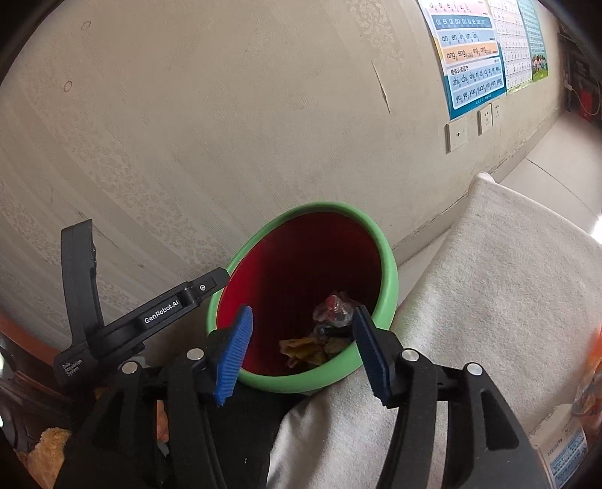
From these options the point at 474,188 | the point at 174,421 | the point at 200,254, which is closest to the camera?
the point at 174,421

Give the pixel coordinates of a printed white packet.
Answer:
[564, 448]

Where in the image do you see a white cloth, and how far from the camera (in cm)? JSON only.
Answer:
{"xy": [489, 286], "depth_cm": 17.5}

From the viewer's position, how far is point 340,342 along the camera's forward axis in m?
0.337

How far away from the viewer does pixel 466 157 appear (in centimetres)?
52.0

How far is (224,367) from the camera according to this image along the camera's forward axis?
2.89 inches

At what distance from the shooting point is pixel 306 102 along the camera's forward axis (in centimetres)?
31.8

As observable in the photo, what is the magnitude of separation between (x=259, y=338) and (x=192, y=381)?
0.307 meters

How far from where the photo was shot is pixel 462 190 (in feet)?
2.005

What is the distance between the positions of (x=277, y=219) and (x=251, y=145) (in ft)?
0.432

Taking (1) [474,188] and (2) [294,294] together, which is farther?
(2) [294,294]

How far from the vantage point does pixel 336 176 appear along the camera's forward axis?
17.01 inches

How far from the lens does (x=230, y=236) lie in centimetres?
43.6

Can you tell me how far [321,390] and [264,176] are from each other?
0.335 m

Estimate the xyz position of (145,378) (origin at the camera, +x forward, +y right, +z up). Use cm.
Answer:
(6.2, -5.8, -4.7)

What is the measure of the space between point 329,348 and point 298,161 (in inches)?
12.47

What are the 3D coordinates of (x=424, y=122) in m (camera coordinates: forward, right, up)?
(0.405, 0.276, 0.297)

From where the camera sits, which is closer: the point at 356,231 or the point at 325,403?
the point at 325,403

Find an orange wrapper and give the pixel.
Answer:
(593,369)

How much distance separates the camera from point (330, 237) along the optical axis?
334 millimetres
